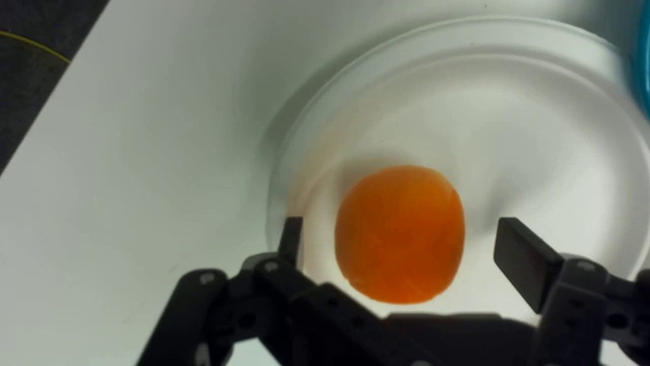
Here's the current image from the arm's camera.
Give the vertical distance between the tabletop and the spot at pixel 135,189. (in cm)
0.0 cm
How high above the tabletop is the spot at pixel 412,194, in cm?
3.5 cm
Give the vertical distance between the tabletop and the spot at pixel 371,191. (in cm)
3.2 cm
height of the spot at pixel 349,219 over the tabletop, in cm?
3.7 cm
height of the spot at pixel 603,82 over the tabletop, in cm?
1.8 cm
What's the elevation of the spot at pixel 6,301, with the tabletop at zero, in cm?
0.0 cm
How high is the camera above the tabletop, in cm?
16.7 cm
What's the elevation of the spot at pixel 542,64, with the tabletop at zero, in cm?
1.5 cm
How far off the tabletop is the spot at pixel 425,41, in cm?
2.1 cm
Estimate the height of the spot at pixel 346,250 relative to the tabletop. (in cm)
4.1 cm
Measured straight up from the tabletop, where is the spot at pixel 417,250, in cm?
4.5 cm
